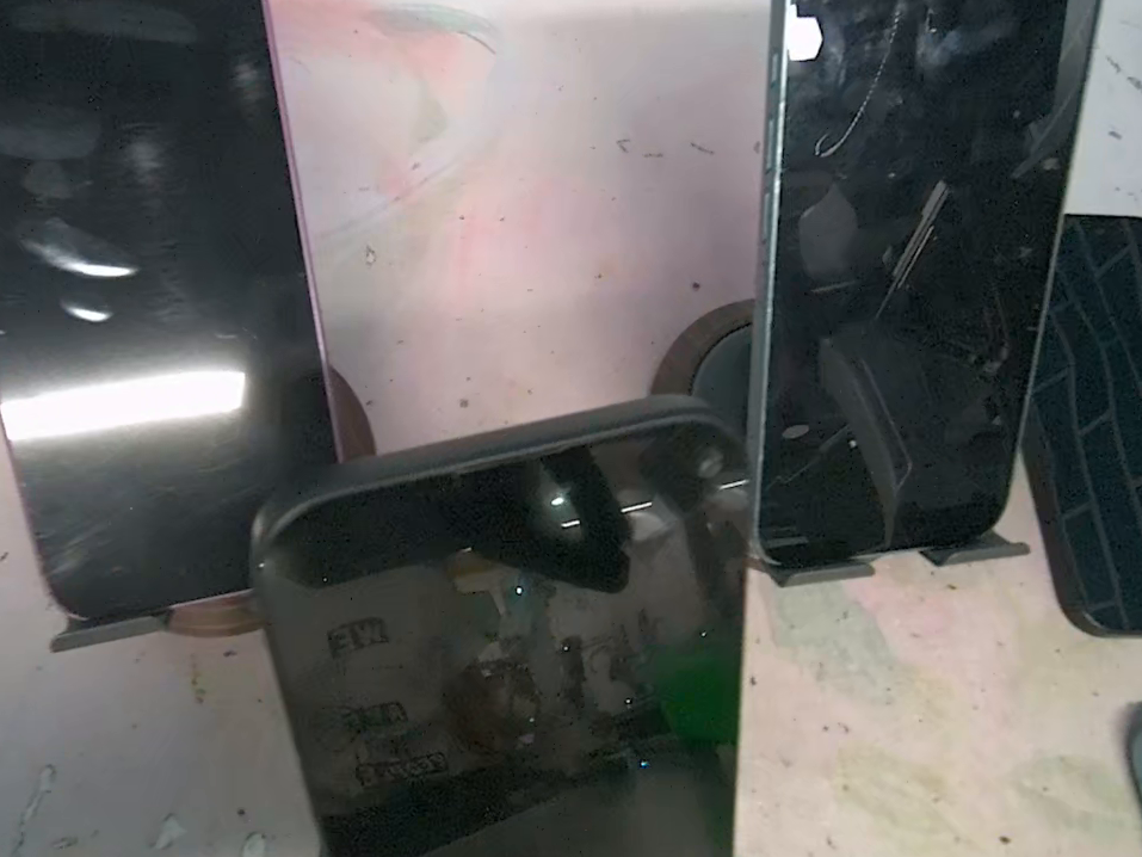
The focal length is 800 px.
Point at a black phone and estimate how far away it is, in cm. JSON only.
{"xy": [494, 586], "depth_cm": 11.0}
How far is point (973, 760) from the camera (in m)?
0.240
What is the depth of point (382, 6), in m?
0.329
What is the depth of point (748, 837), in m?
0.229
